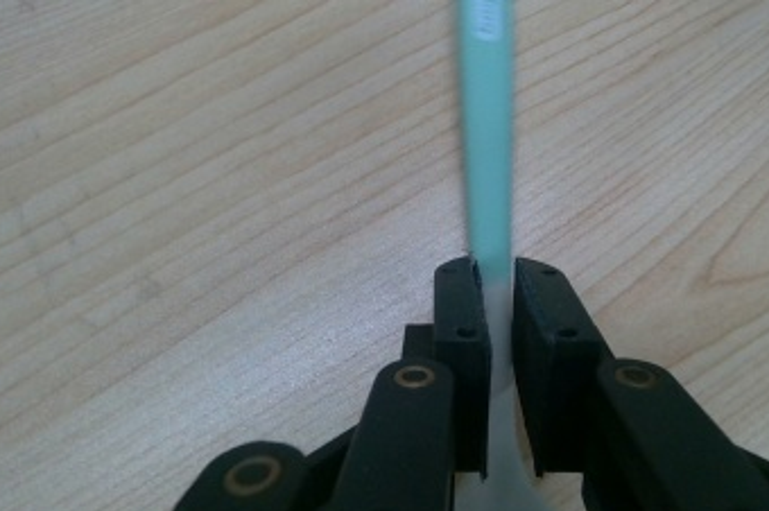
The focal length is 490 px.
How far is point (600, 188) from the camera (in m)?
0.125
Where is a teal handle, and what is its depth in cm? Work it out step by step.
Pixel: (485, 26)
Edges: (464, 141), (512, 141)
Size in the image = 512 - 464 = 48 px
True size ~ 1.2 cm
Distance from the camera = focal length * true size / size in the image = 490 * 1.2 / 48 = 12.2 cm
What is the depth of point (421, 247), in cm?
12.1
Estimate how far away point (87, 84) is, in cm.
13.2
